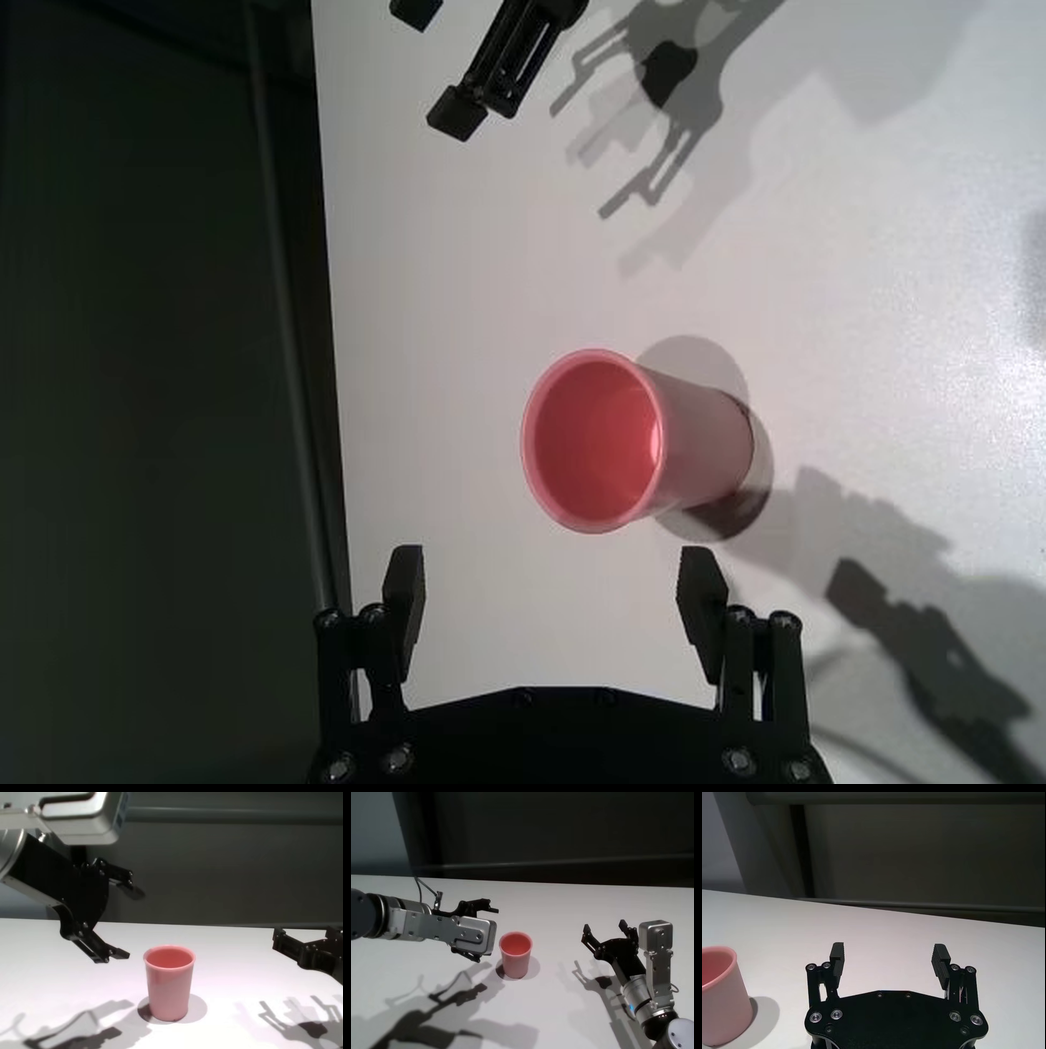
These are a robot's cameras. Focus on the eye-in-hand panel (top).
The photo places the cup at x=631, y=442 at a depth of 300 mm.
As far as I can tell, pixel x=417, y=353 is 463 mm from the camera.
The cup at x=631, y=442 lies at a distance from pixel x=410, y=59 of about 379 mm.
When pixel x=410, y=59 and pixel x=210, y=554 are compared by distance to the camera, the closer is pixel x=410, y=59.
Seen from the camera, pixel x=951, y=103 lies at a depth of 235 mm.
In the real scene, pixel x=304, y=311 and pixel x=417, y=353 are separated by 544 mm, point to point.
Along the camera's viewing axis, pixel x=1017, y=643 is 209 mm out.
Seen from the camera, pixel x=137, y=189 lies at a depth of 1025 mm.
